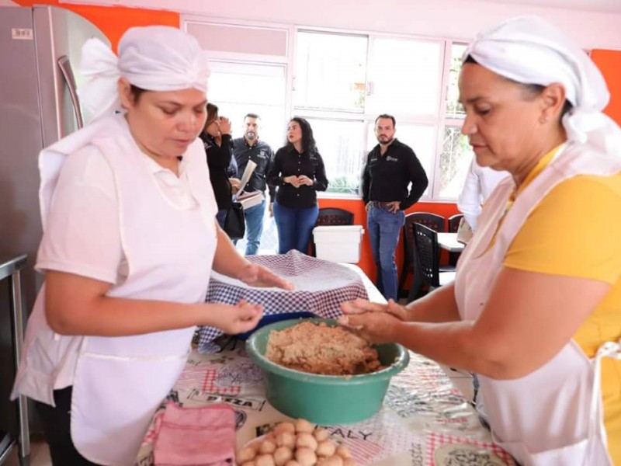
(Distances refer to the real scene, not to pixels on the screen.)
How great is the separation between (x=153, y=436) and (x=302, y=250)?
323 centimetres

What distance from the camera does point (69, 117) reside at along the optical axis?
2.01m

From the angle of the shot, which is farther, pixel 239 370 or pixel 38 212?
pixel 38 212

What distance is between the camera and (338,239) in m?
4.12

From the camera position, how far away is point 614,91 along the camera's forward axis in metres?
4.66

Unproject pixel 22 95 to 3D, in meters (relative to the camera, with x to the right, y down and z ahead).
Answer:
(-1.21, -0.58, 1.94)

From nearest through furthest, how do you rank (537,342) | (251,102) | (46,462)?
(537,342) < (46,462) < (251,102)

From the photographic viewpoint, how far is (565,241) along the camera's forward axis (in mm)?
675

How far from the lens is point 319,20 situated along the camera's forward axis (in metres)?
4.23

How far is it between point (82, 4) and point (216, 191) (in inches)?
83.9

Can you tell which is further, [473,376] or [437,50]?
[437,50]

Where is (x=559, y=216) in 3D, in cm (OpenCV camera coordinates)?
(38, -3, 70)

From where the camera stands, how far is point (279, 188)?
4.04 meters

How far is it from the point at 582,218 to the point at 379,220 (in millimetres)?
3427

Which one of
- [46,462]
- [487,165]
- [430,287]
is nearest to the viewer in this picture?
[487,165]

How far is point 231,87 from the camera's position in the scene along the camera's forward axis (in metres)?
4.32

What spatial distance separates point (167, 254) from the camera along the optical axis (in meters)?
0.90

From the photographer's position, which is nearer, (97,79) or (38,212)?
(97,79)

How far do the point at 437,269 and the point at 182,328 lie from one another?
250 centimetres

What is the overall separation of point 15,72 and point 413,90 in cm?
355

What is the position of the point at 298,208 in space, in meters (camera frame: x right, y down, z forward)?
(-0.11, -0.21, 4.01)

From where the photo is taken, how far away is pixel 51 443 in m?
1.00

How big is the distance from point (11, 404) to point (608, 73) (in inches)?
218
